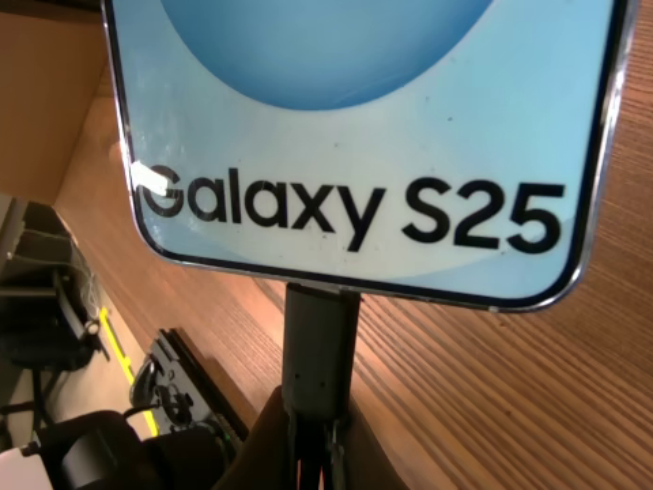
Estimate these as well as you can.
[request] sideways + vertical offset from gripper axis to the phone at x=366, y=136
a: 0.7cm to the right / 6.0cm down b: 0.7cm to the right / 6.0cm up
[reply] b: 0.7cm to the right / 6.0cm up
